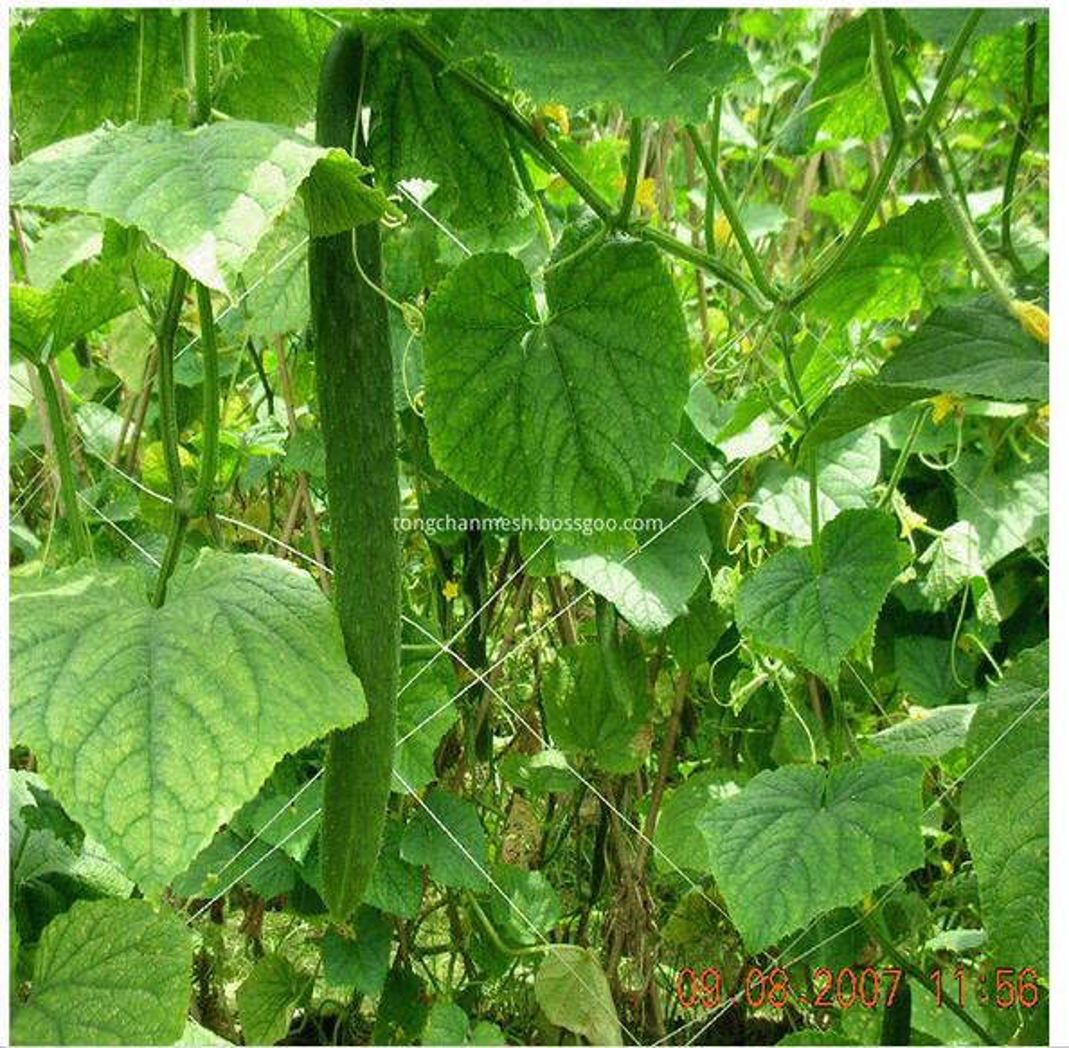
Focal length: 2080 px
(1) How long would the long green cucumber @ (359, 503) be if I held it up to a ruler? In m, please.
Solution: 0.401
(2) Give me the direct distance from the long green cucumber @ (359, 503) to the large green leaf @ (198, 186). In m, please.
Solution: 0.180
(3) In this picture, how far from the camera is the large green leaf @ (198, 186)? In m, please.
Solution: 0.840
